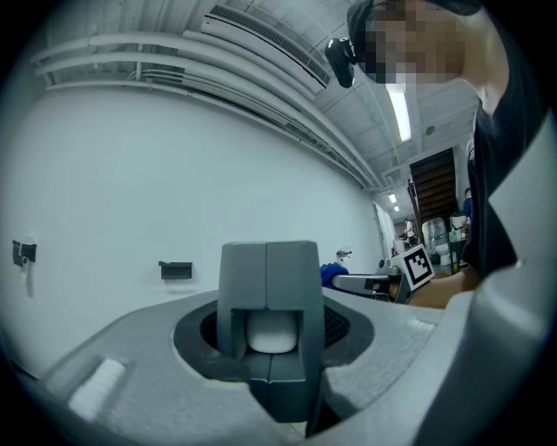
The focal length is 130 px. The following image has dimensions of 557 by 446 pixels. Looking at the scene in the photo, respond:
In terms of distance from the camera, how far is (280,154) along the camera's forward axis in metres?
1.37

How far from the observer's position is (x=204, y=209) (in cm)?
78.5

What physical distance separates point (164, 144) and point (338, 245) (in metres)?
2.07

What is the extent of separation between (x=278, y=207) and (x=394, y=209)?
5379 mm

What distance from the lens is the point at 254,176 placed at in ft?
3.55

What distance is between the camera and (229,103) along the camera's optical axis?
105.2 centimetres

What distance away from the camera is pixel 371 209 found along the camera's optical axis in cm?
321.7

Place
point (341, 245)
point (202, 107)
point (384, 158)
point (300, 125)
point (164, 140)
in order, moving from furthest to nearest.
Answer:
1. point (384, 158)
2. point (341, 245)
3. point (300, 125)
4. point (202, 107)
5. point (164, 140)

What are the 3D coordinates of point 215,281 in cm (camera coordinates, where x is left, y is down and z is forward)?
(35.9, 36.9, 71.4)

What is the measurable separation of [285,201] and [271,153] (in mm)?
542

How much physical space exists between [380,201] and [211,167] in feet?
16.42

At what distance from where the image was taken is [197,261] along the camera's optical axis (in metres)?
0.69

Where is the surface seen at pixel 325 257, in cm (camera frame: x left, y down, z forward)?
(-57.3, 41.2, 139.3)

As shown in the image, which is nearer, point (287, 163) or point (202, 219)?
point (202, 219)

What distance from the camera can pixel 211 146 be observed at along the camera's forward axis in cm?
90.2

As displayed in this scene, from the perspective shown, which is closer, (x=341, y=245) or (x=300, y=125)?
(x=300, y=125)

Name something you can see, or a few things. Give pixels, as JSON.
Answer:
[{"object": "toilet brush", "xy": [271, 334]}]

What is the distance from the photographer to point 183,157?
0.76 m
